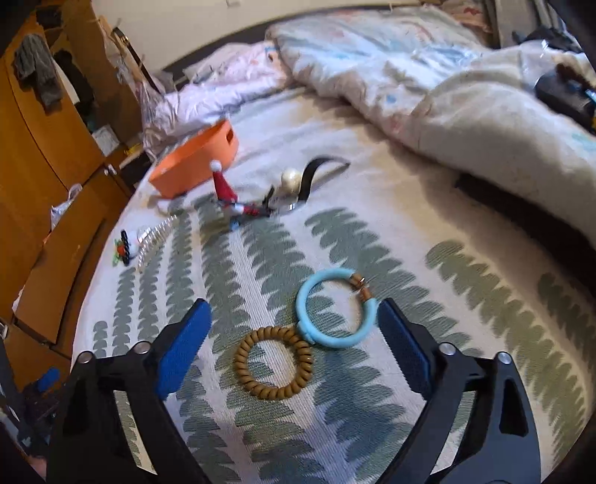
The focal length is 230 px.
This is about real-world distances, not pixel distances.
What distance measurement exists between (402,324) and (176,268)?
27.8cm

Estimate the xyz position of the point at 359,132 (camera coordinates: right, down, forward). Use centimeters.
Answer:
(10.4, -17.1, 33.2)

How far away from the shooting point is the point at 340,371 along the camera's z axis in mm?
133

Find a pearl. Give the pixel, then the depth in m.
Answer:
[290, 180], 0.275 m

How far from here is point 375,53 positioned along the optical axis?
714 millimetres

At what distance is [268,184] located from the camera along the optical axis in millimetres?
316

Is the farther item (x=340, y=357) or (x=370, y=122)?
(x=370, y=122)

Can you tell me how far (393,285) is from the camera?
0.529 feet

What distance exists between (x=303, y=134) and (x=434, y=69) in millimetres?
409

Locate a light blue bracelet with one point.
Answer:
(335,309)

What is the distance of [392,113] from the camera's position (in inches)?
10.77

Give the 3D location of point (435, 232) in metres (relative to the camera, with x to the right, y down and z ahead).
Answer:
(0.131, -0.007, 0.185)

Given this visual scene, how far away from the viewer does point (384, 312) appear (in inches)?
4.01

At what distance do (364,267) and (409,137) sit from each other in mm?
190

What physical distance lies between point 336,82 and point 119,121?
69.82 inches

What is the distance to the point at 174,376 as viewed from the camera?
0.068 m

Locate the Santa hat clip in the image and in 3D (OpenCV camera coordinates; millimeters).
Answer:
(223,185), at (-82, -62, 254)

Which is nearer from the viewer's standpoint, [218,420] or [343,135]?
[218,420]

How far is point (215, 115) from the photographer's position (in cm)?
73.3

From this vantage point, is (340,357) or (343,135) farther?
(343,135)

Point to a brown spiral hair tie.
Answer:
[273,363]
